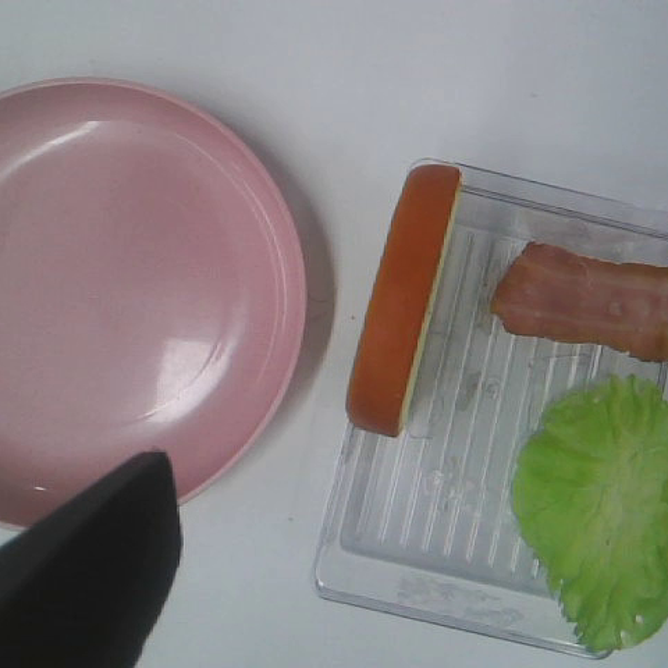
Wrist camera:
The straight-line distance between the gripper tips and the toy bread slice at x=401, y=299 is 11 centimeters.
